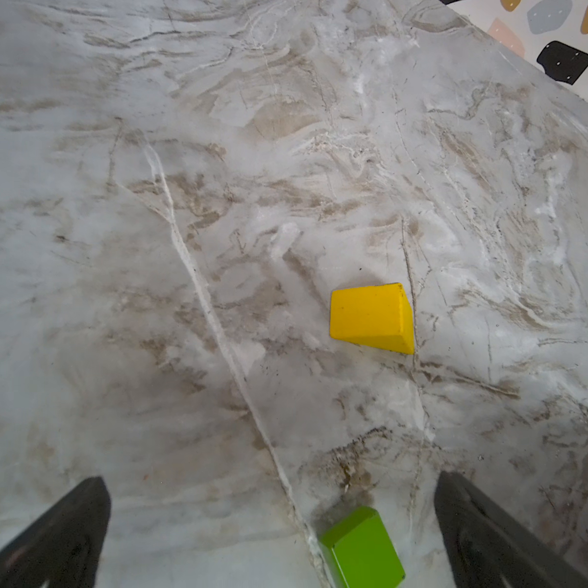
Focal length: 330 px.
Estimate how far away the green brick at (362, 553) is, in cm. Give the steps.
Real size ~ 3.0 cm
Opposite edges: (334, 566), (391, 541)
Size in the image = sqrt((391 - 334)**2 + (566 - 541)**2) = 62 px
Distance = focal length * real size / size in the image = 330 * 3.0 / 62 = 16.0 cm
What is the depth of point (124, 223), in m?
0.18
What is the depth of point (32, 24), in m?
0.21
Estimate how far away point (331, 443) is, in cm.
18.0
